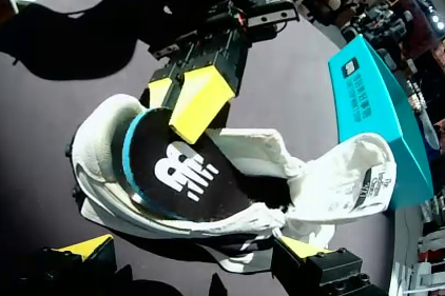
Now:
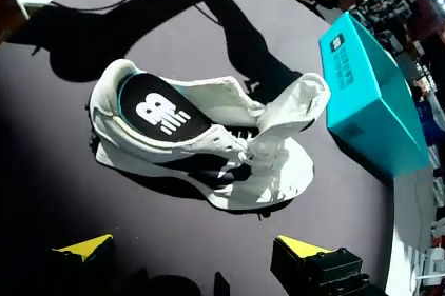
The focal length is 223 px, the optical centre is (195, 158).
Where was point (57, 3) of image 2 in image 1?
[39, 4]
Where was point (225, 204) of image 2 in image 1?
[239, 269]
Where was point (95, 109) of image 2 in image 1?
[79, 166]
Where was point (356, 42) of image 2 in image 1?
[373, 69]
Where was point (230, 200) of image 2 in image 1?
[246, 266]
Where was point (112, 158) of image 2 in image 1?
[103, 218]
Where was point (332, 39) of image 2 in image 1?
[344, 63]
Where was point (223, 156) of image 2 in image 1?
[254, 233]
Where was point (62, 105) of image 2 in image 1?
[39, 137]
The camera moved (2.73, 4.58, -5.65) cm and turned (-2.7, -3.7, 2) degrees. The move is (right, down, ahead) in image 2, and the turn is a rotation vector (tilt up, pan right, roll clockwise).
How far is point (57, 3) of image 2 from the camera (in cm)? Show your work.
Match in image 1: (39, 4)
Lens distortion: too large to triangulate
Estimated depth ~ 30.6 cm
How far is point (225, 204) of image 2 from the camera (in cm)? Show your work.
Match in image 1: (239, 269)
Lens distortion: too large to triangulate
Estimated depth ~ 26.5 cm
